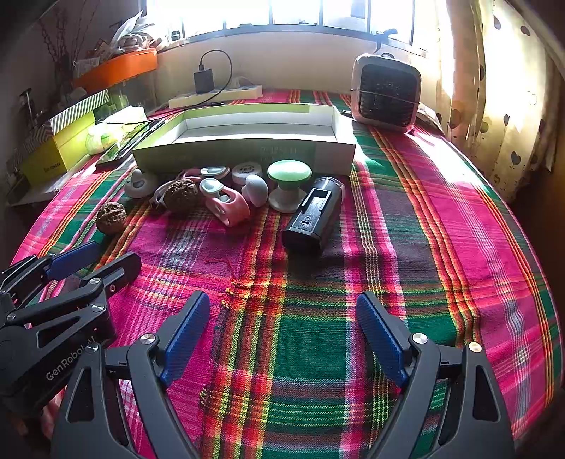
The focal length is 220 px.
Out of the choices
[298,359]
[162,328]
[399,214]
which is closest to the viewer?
[162,328]

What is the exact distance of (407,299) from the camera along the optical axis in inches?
4.65

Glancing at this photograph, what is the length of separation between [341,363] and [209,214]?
145 millimetres

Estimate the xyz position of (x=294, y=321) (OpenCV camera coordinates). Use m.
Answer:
(0.007, 0.047, 0.113)

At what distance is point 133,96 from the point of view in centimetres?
42.9

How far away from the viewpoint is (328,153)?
0.618 feet

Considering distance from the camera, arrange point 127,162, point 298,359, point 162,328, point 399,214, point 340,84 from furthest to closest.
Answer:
point 340,84, point 127,162, point 399,214, point 298,359, point 162,328

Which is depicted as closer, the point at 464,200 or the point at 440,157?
the point at 464,200

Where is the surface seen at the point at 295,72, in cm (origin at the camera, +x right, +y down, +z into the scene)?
(4.1, -47.7, 50.0)

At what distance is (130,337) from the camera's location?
0.328ft

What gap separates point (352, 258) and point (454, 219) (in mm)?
136

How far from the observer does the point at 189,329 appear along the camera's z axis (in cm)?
8.4

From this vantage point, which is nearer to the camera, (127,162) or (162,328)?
(162,328)

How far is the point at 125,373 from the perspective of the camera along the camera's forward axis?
5.2 cm

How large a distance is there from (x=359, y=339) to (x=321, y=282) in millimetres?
42

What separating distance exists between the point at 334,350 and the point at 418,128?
1.574ft

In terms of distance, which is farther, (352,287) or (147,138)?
(147,138)

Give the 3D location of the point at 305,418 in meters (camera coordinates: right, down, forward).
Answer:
(0.012, 0.087, 0.076)

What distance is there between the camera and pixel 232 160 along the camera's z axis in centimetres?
20.2

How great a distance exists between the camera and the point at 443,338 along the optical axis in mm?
96

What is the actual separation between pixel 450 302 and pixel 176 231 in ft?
0.702

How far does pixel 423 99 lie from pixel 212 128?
1.935ft

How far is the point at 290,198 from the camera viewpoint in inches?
6.69
